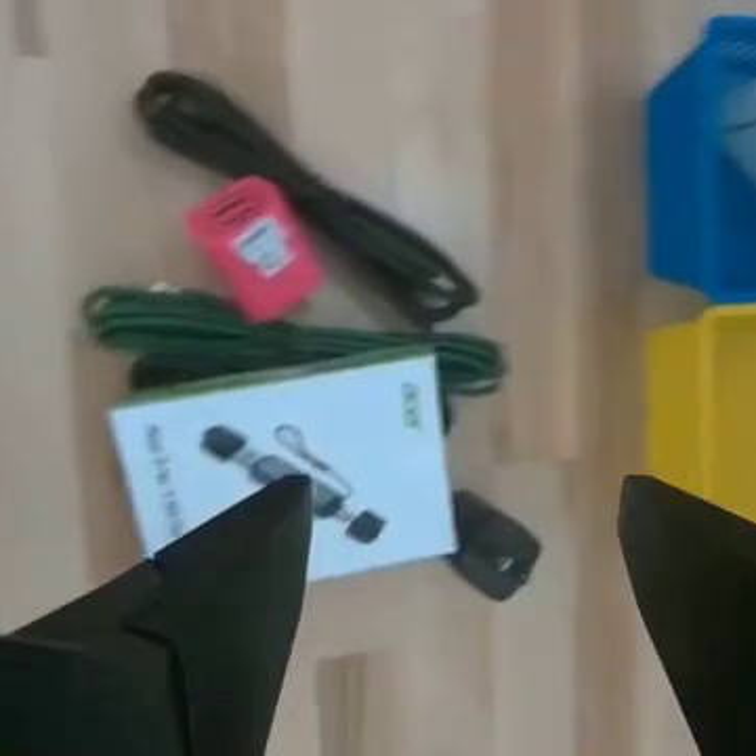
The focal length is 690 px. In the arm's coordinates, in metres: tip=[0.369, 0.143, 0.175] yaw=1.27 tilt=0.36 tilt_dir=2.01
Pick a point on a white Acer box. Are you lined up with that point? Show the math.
White Acer box: pixel (332, 421)
Going straight down, the gripper lands at: (325, 388)
Gap right in the picture ≈ 0.003 m
Gap up in the picture ≈ -0.013 m
Picture right, in the arm's axes = (cos(yaw), sin(yaw)) = (cos(1.27), sin(1.27)) = (0.296, 0.955)
Picture up, in the arm's axes = (-sin(yaw), cos(yaw)) = (-0.955, 0.296)
Move = gap right × picture right + gap up × picture up = 0.003 × (0.296, 0.955) + (-0.013) × (-0.955, 0.296) = (0.013, -0.001) m
New position = tip + move = (0.369, 0.143) + (0.013, -0.001) = (0.382, 0.142) m
Distance to move = √(0.013² + (-0.001)²) = 0.013 m
Lined up (within 0.02 m)? 0.013 < 0.02, so yes
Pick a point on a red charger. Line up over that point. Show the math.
Red charger: pixel (244, 229)
Going straight down, the gripper lands at: (325, 388)
Gap right in the picture ≈ -0.028 m
Gap up in the picture ≈ 0.055 m
Picture right, in the arm's axes = (cos(yaw), sin(yaw)) = (cos(1.27), sin(1.27)) = (0.296, 0.955)
Picture up, in the arm's axes = (-sin(yaw), cos(yaw)) = (-0.955, 0.296)
Move = gap right × picture right + gap up × picture up = -0.028 × (0.296, 0.955) + 0.055 × (-0.955, 0.296) = (-0.061, -0.010) m
New position = tip + move = (0.369, 0.143) + (-0.061, -0.010) = (0.308, 0.133) m
Distance to move = √((-0.061)² + (-0.010)²) = 0.062 m
Lined up before the move (within 0.02 m)? 0.062 ≥ 0.02, so no
